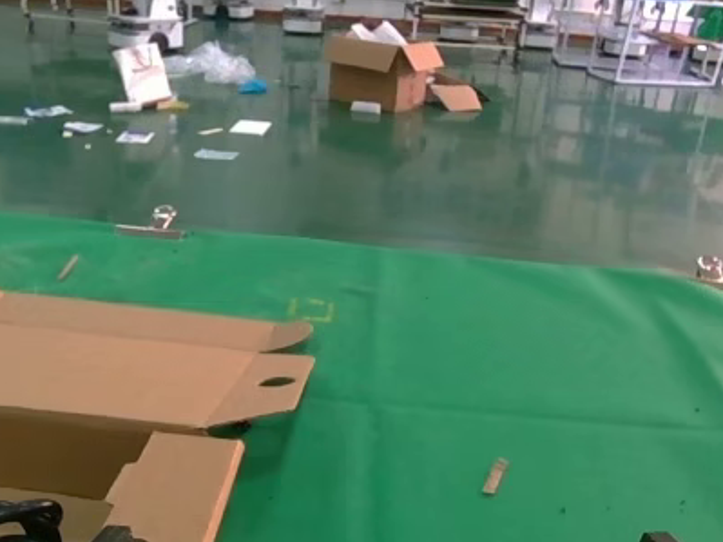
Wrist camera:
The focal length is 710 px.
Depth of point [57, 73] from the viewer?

about 427.5 centimetres

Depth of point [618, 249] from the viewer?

about 269.2 centimetres

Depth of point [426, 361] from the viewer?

about 57.4 centimetres

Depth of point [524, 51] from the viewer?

about 560.0 centimetres

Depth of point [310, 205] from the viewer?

about 286.0 centimetres

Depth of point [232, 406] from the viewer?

about 43.5 centimetres

